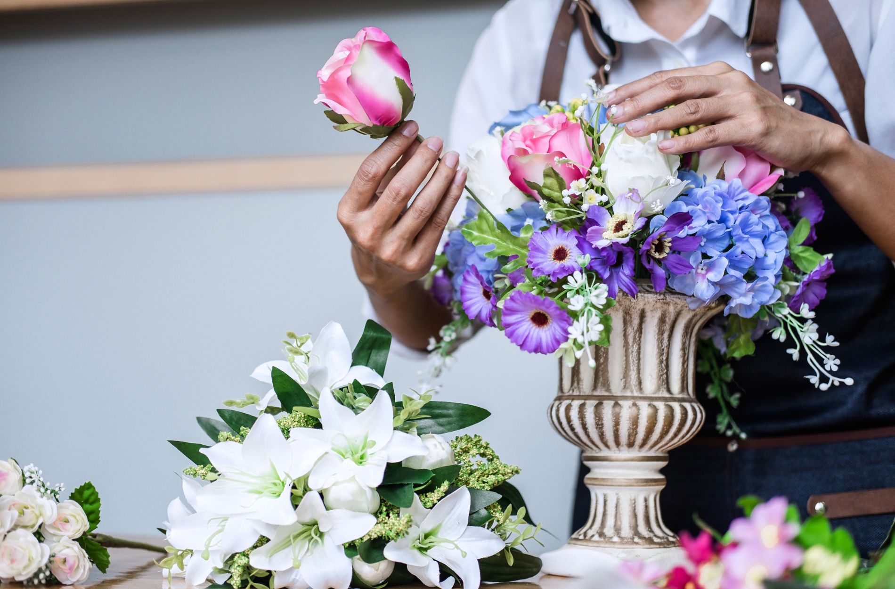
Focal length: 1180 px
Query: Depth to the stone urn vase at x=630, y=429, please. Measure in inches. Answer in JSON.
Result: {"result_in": 40.0}
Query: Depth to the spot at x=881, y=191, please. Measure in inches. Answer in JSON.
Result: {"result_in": 41.9}
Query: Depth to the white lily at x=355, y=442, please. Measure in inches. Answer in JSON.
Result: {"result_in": 34.7}
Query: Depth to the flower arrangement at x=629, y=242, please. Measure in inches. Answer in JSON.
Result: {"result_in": 39.1}
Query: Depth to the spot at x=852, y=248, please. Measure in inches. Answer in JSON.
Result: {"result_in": 49.3}
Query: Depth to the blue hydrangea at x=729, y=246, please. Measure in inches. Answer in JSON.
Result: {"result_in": 39.1}
